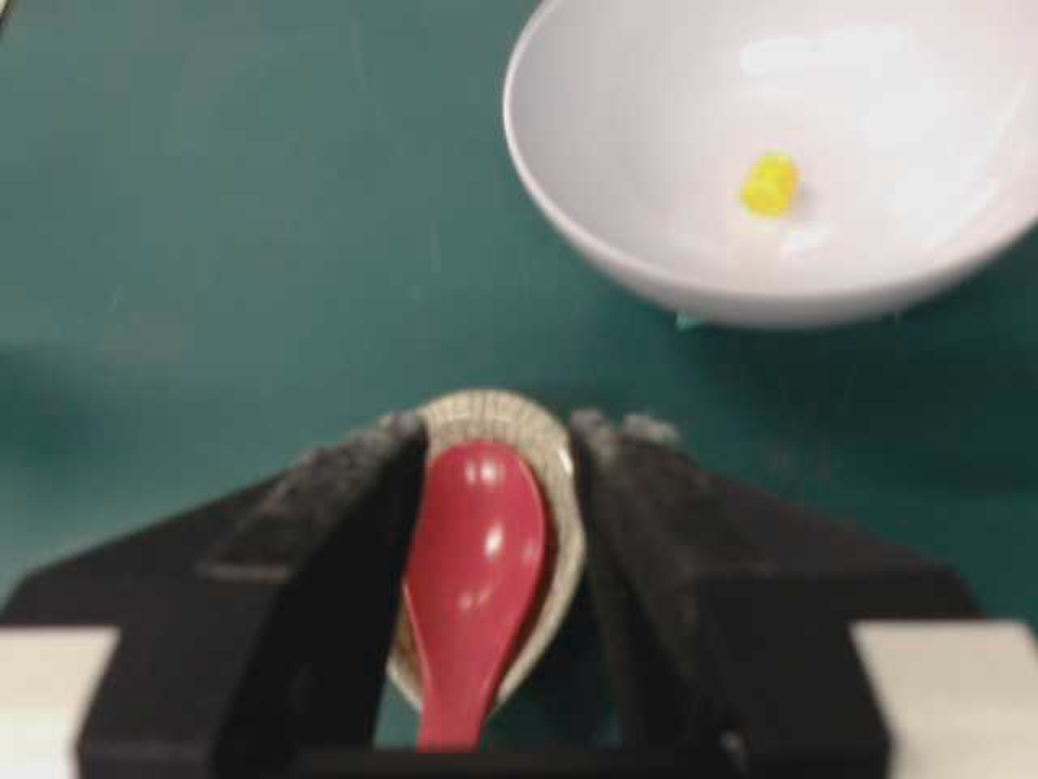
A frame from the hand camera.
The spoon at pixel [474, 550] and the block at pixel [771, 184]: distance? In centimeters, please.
14.0 centimeters

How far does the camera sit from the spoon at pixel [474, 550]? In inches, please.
10.5 inches

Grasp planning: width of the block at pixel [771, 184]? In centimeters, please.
1.7 centimeters

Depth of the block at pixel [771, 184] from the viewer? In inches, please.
12.2 inches

